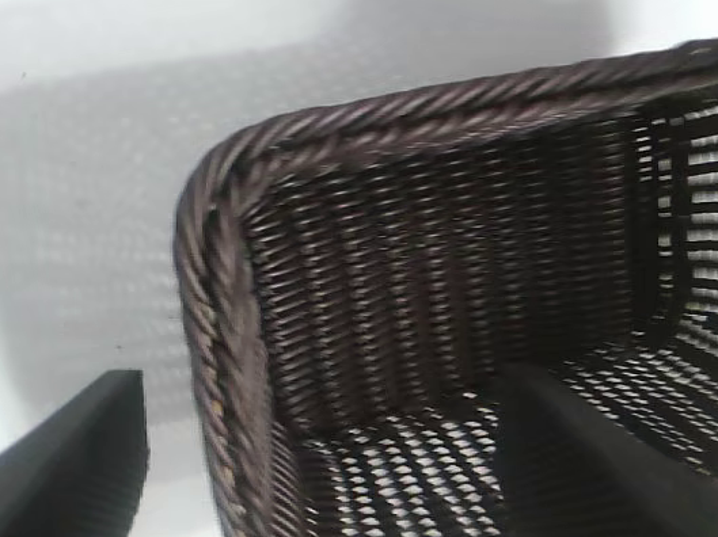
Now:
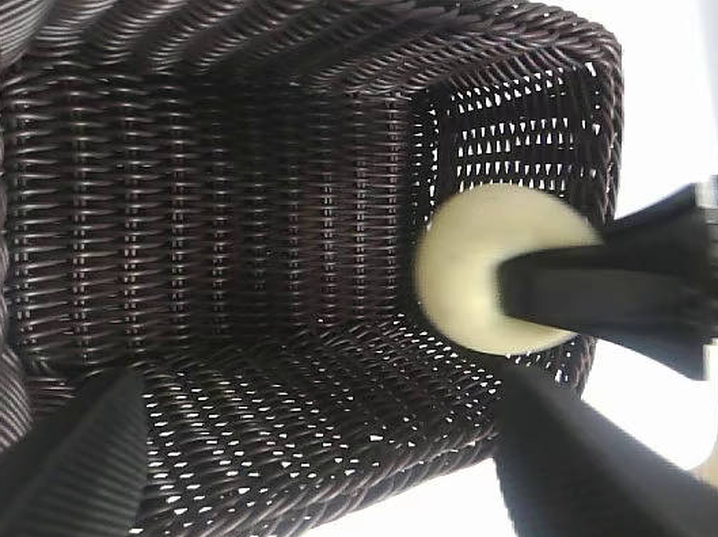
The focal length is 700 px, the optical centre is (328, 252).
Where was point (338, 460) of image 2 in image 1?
hidden
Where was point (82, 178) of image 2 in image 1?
[315, 274]
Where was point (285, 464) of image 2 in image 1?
hidden
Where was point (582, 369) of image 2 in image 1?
out of view
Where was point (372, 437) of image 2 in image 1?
hidden
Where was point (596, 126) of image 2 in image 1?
out of view
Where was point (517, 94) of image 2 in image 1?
out of view
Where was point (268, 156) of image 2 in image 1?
[479, 212]
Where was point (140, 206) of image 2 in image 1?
[367, 286]
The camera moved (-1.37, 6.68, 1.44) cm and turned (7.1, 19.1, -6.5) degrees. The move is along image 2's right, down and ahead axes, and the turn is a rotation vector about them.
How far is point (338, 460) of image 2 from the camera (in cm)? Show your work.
Same point in image 1: hidden, so can't triangulate
Depth by eye ≈ 25.6 cm
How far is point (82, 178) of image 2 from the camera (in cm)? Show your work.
Same point in image 1: (315, 274)
Lens distortion: small
With the camera's turn undone = (315, 274) rotated by (-7.1, -19.1, 6.5) degrees = (62, 351)
Disparity in y = 351 - 178 = 173 px
Pixels from centre = 351 - 252 = 99 px
Depth = (focal length * move down - pixels from centre * move ahead) / disparity = (700 * 6.68 - 99 * 1.44) / 173 = (4676 - 142.56) / 173 = 4533.44 / 173 = 26.2 cm
